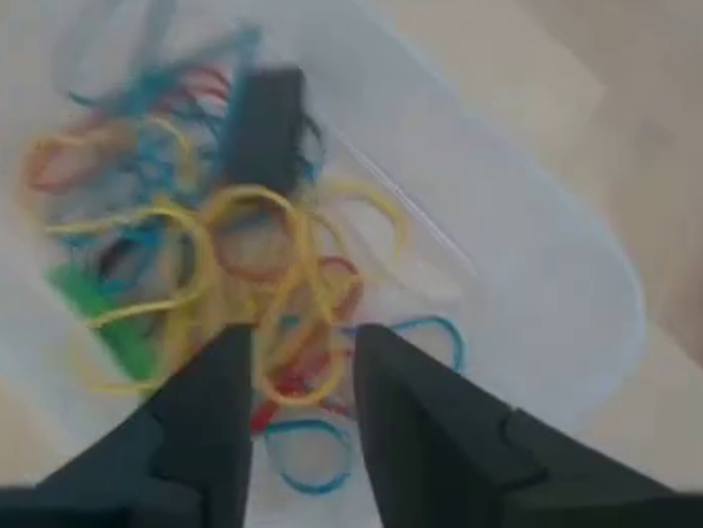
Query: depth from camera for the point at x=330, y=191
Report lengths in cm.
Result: 23.7 centimeters
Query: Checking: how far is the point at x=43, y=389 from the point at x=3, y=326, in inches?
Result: 1.1 inches
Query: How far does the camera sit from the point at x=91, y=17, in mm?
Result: 239 millimeters
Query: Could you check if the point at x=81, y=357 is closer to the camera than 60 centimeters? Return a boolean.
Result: true
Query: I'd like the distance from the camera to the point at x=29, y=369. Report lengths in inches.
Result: 8.9 inches
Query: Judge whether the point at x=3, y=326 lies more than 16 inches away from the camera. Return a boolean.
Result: false
